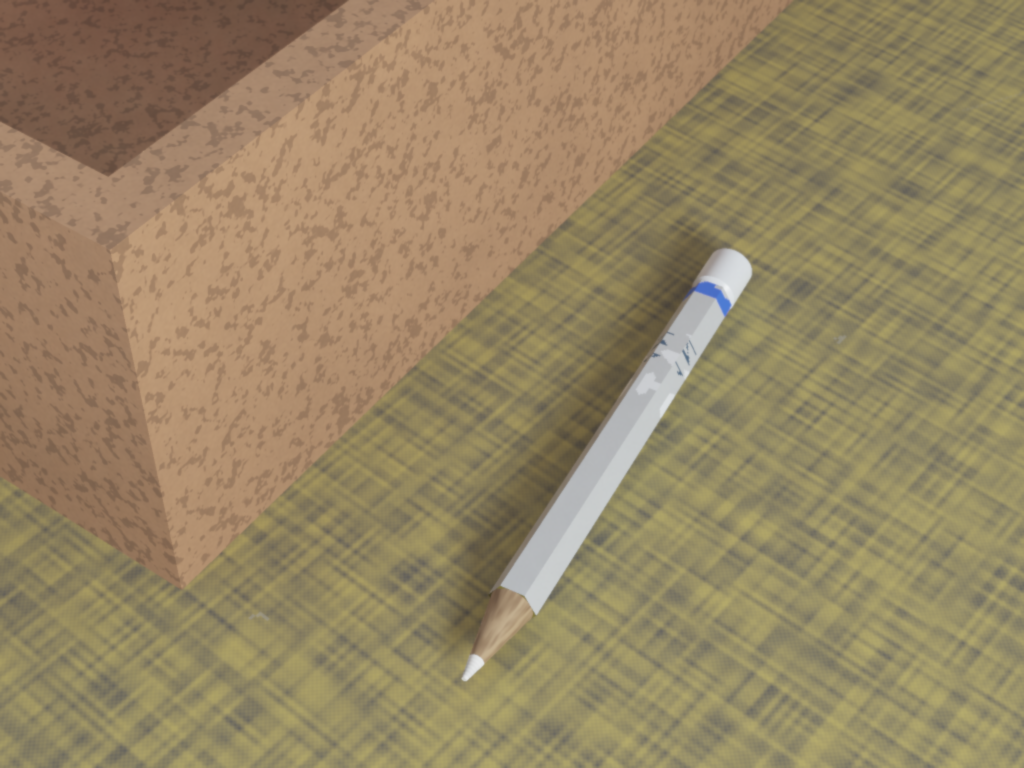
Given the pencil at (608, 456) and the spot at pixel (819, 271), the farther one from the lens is the spot at pixel (819, 271).
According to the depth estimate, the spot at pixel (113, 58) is 37.8 centimetres from the camera.
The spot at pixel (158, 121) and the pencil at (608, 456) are 13.5 centimetres apart.
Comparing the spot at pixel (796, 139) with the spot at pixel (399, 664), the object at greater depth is the spot at pixel (796, 139).
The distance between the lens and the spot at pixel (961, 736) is 26.3 centimetres.
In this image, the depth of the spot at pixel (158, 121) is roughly 36.2 centimetres.
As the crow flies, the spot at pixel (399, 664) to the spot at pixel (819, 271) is 12.2 centimetres.
